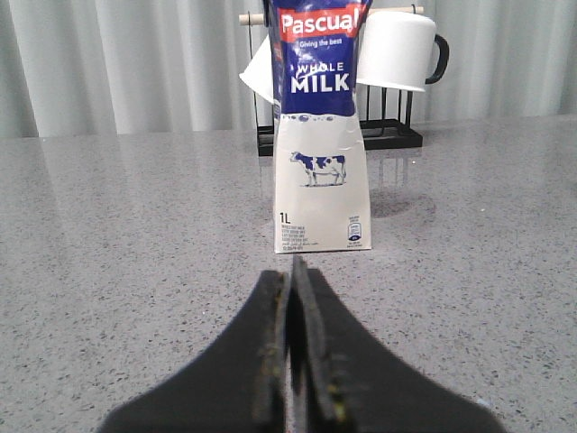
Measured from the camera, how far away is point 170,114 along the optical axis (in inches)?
30.71

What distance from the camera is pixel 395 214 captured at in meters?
0.404

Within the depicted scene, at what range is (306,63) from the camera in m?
0.278

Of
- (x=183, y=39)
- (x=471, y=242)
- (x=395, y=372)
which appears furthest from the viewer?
(x=183, y=39)

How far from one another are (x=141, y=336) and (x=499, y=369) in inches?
7.59

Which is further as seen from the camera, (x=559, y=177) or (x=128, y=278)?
(x=559, y=177)

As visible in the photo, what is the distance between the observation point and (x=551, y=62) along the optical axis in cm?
75.4

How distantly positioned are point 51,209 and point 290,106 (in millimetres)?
302

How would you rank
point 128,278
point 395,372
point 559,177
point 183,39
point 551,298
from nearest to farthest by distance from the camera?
1. point 395,372
2. point 551,298
3. point 128,278
4. point 559,177
5. point 183,39

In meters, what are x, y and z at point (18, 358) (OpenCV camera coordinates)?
(-0.148, 0.089, 0.243)

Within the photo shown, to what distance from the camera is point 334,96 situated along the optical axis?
11.09 inches

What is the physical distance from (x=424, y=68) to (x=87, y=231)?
1.417 feet

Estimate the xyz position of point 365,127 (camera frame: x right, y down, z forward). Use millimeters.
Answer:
(124, -112, 718)

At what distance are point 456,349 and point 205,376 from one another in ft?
0.670

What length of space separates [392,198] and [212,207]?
0.590 feet

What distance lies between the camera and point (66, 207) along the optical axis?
456mm

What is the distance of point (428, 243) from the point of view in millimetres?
349

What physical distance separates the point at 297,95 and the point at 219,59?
51.0 centimetres

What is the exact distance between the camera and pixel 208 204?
1.469 ft

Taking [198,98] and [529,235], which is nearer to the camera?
[529,235]

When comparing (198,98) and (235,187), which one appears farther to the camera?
(198,98)

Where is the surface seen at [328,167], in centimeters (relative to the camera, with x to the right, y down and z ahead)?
(2.7, -2.0, 30.4)

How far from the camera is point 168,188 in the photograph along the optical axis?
0.500 metres
